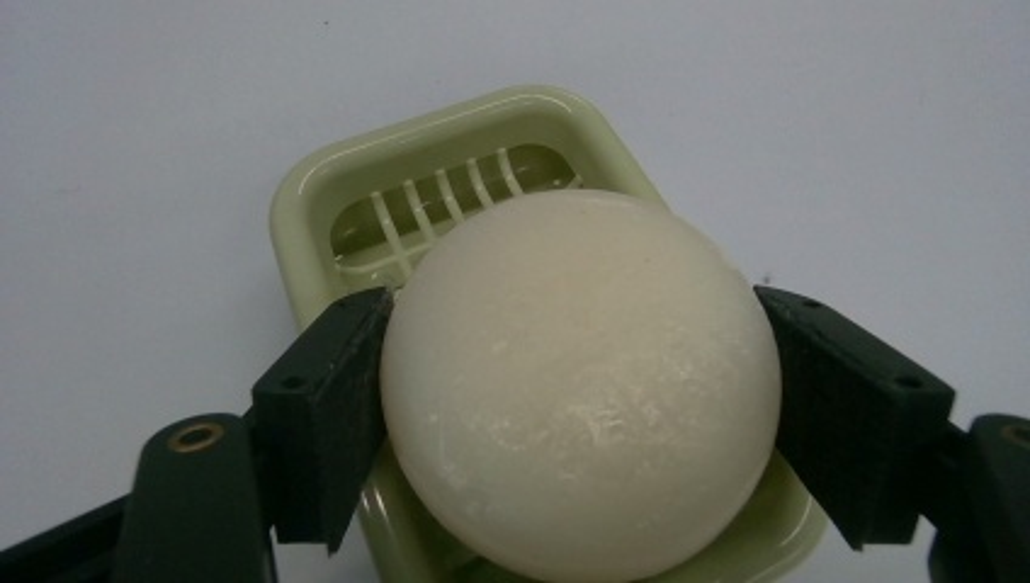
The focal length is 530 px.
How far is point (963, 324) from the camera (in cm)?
14.7
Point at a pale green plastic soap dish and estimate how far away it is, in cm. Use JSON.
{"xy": [372, 197], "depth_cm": 13.3}
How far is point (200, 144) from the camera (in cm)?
16.3
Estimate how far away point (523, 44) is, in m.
0.188
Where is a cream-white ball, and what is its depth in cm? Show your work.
Location: (581, 363)
Endpoints: (382, 385), (778, 385)
Size in the image = 778 − 382 = 396 px
Physical size ≈ 5.9 cm
Depth = focal length × physical size ÷ size in the image = 530 × 5.9 ÷ 396 = 7.9 cm
